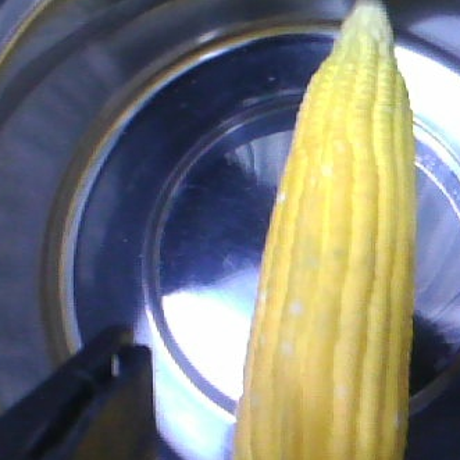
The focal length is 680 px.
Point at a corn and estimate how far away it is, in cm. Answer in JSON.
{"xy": [321, 407], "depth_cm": 16.7}
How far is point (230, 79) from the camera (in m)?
0.272
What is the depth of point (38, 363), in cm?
20.4
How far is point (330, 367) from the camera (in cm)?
17.1
